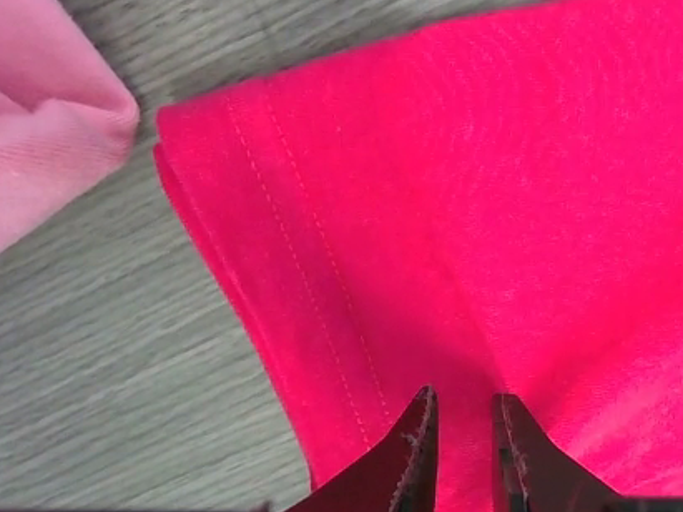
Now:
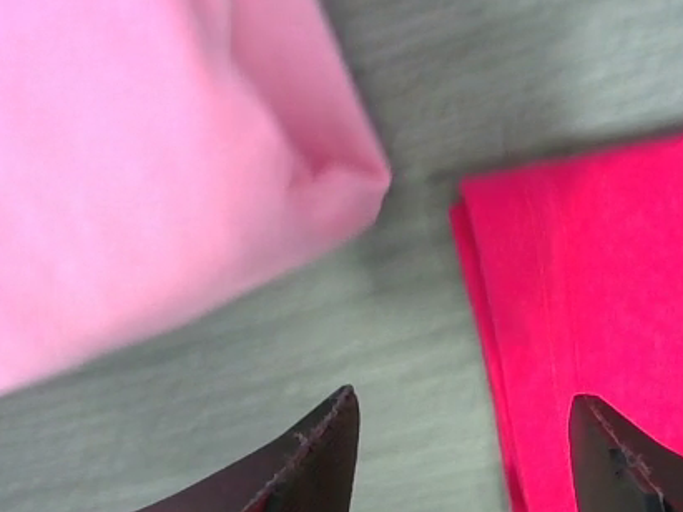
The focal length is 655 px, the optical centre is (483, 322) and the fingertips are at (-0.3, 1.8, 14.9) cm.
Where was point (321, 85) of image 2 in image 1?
[6, 1]
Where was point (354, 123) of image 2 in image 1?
[66, 43]
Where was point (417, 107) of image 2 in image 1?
[150, 11]
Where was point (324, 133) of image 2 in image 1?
[23, 57]
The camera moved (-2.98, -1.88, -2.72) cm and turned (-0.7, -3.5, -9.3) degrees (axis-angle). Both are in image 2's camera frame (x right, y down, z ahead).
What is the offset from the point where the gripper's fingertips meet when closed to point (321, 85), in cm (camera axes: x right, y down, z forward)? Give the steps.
In image 1: (6, 1)
Lens distortion: small
With the camera's turn undone = (6, 1) rotated by (0.7, 3.5, 9.3) degrees = (117, -64)
Parallax in x = 117 − 321 = -204 px
Pixels from centre = 117 − 483 = -366 px
Depth = (focal length × move right − pixels from centre × move ahead) ÷ parallax = (655 × (-2.98) − (-366) × (-2.72)) ÷ (-204) = (-1951.9 − 995.52) ÷ (-204) = -2947.42 ÷ (-204) = 14.4 cm
Right of the camera = (x − centre x) × depth ÷ focal length = (321 − 483) × 14.4 ÷ 655 = -3.6 cm
Down from the camera = (y − centre y) × depth ÷ focal length = (85 − 322) × 14.4 ÷ 655 = -5.2 cm
From the fingertips = (right, down, depth) − fingertips = (-3.6, -5.2, 14.4) − (-0.3, 1.8, 14.9) = (-3.3, -7.0, -0.5) cm
Would closing now pinch that exact spot? no
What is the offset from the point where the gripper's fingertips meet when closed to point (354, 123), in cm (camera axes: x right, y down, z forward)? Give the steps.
In image 1: (66, 43)
Lens distortion: small
With the camera's turn undone = (66, 43) rotated by (0.7, 3.5, 9.3) degrees = (167, -16)
Parallax in x = 167 − 354 = -187 px
Pixels from centre = 167 − 483 = -316 px
Depth = (focal length × move right − pixels from centre × move ahead) ÷ parallax = (655 × (-2.98) − (-316) × (-2.72)) ÷ (-187) = (-1951.9 − 859.52) ÷ (-187) = -2811.42 ÷ (-187) = 15.0 cm
Right of the camera = (x − centre x) × depth ÷ focal length = (354 − 483) × 15.0 ÷ 655 = -3.0 cm
Down from the camera = (y − centre y) × depth ÷ focal length = (123 − 322) × 15.0 ÷ 655 = -4.6 cm
From the fingertips = (right, down, depth) − fingertips = (-3.0, -4.6, 15.0) − (-0.3, 1.8, 14.9) = (-2.7, -6.4, 0.1) cm
Would closing now pinch that exact spot? no
